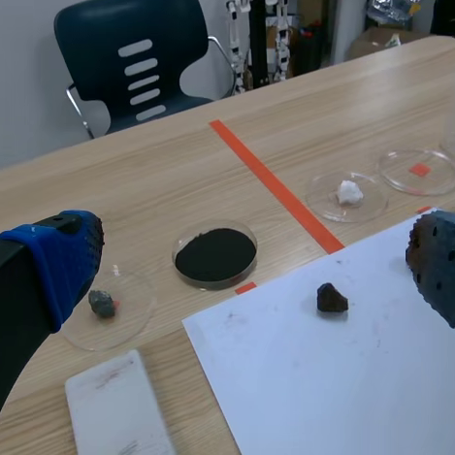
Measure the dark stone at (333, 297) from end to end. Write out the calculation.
Physical size ≈ 2.3 cm
Opposite edges: (317, 297), (345, 297)
Size in pixels = 345 − 317 = 28 px
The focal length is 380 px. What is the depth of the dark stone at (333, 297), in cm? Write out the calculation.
Depth = focal length × physical size ÷ size in pixels = 380 × 2.3 ÷ 28 = 31.2 cm
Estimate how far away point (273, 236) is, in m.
0.41
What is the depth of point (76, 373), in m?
0.32
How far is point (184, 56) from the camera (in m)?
1.23
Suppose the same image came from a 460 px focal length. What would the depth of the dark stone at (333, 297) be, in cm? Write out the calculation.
Depth = focal length × physical size ÷ size in pixels = 460 × 2.3 ÷ 28 = 37.8 cm
